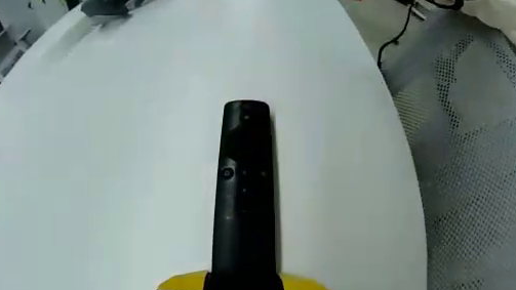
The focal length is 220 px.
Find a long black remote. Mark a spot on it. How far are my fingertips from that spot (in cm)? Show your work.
Where the fingertips would meet: at (241, 248), depth ≈ 12.4 cm
Long black remote: at (242, 281), depth ≈ 10.5 cm
Forward = object depth - fingertip depth = 10.5 - 12.4 = -1.9 cm
Right of the fingertips ≈ 0.1 cm
Down from the fingertips ≈ 1.2 cm
Distance = √(forward² + right² + down²) = √((-1.9)² + 0.1² + 1.2²) = 2.2 cm
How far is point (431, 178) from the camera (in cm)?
15.9
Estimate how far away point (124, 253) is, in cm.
13.2
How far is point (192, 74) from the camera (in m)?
0.21
